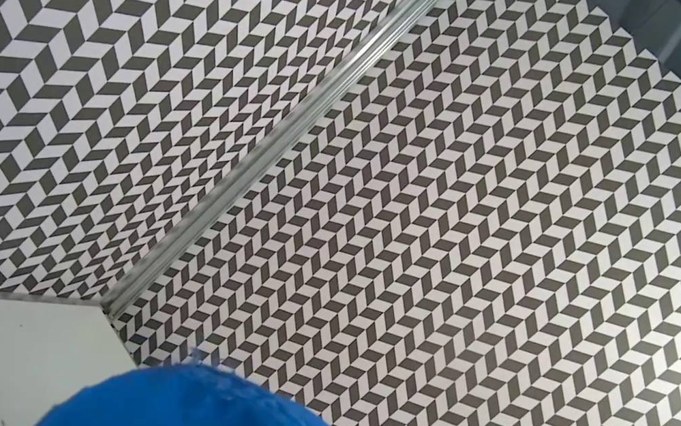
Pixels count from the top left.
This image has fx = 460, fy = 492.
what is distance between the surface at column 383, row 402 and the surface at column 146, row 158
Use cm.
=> roughly 50.2 centimeters
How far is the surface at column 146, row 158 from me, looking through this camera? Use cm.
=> roughly 65.5 centimeters
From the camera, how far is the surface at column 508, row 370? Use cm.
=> roughly 69.4 centimeters
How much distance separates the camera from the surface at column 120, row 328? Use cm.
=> roughly 81.7 centimeters
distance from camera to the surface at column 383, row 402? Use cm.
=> roughly 71.8 centimeters
